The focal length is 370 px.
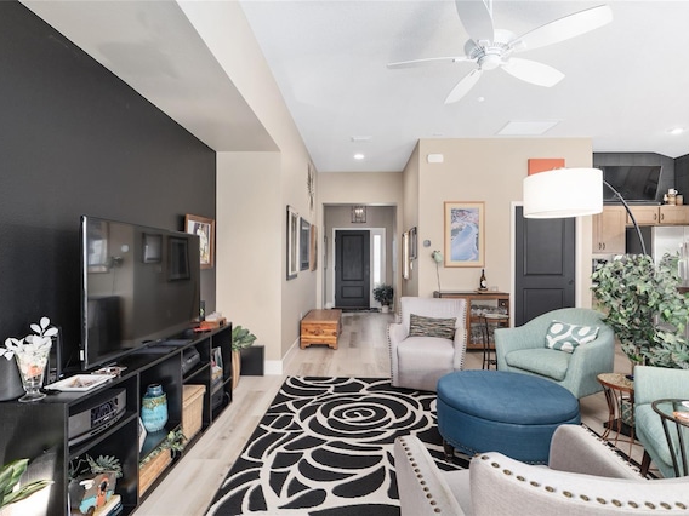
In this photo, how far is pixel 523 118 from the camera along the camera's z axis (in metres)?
4.31

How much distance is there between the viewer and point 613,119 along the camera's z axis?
4322mm

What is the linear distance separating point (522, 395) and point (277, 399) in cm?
201

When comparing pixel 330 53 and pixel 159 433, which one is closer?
pixel 159 433

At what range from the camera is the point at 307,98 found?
12.6 ft

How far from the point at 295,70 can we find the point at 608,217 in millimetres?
5186

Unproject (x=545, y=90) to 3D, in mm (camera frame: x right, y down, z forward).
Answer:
(1997, -1667, 3584)

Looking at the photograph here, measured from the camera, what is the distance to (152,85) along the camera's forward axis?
239 cm

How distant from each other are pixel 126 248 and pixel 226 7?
4.92 feet

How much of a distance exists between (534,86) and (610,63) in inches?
24.0

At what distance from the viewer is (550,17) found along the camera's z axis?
2494 mm

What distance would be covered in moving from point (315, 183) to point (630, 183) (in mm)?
5209

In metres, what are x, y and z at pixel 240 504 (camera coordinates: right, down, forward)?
(-0.52, 1.24, 1.84)

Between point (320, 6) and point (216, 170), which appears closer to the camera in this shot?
point (320, 6)

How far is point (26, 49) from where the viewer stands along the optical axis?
1681mm

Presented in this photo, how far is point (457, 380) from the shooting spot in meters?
2.36

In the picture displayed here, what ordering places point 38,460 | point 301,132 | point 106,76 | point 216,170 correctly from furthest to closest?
point 301,132, point 216,170, point 106,76, point 38,460

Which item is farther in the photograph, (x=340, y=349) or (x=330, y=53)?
(x=340, y=349)

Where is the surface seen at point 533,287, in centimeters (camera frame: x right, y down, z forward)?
(260, 41, 496)

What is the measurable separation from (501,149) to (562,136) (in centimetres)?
81

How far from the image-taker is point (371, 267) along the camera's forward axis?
9.08 meters

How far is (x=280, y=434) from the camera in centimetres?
257

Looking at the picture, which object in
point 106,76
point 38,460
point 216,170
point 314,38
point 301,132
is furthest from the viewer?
point 301,132
